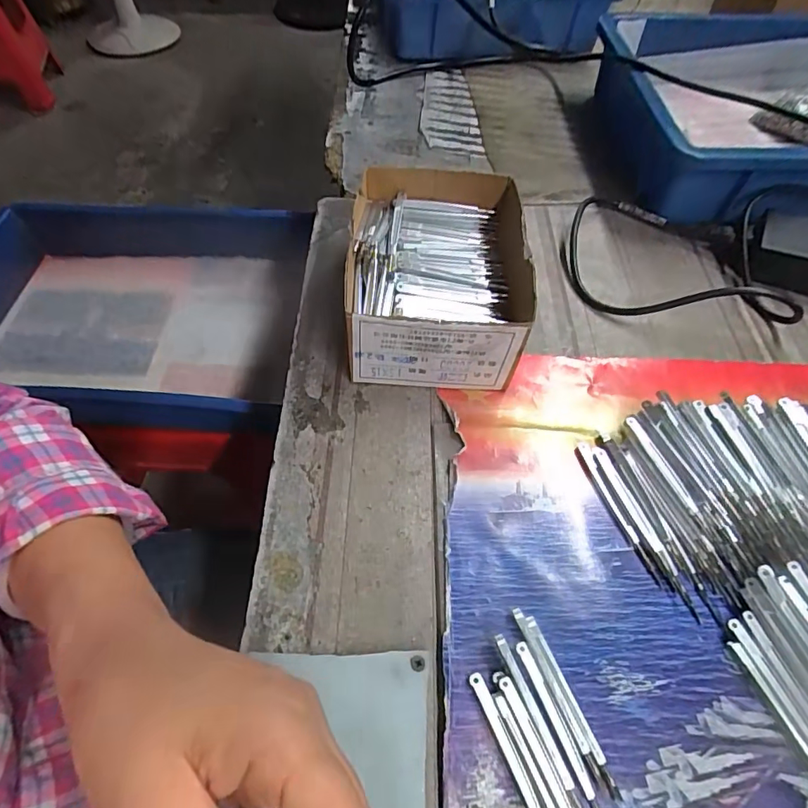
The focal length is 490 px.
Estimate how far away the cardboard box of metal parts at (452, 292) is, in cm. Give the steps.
Endpoints: (439, 169), (439, 389)
True size ≈ 16.4 cm
Size in pixels = 389 − 169 = 220 px
Depth = focal length × true size ÷ size in pixels = 490 × 16.4 ÷ 220 = 36.5 cm
